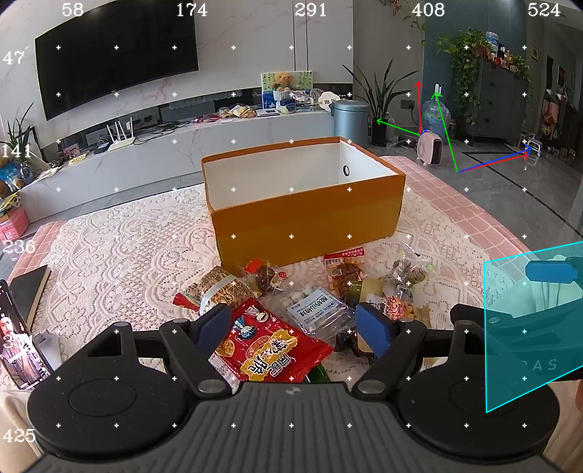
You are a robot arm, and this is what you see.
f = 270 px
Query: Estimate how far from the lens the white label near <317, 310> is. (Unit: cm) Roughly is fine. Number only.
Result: 31
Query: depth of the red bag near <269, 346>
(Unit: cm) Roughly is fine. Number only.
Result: 26
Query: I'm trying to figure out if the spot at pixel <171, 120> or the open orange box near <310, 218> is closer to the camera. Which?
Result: open orange box near <310, 218>
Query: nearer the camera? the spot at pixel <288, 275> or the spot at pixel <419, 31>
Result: spot at pixel <288, 275>
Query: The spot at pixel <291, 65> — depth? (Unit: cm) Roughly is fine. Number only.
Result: 167
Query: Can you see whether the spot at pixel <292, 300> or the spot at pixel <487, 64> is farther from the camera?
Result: spot at pixel <487, 64>
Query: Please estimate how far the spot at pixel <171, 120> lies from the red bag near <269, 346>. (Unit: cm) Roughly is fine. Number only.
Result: 197
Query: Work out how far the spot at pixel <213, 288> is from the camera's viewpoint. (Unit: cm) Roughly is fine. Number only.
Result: 31
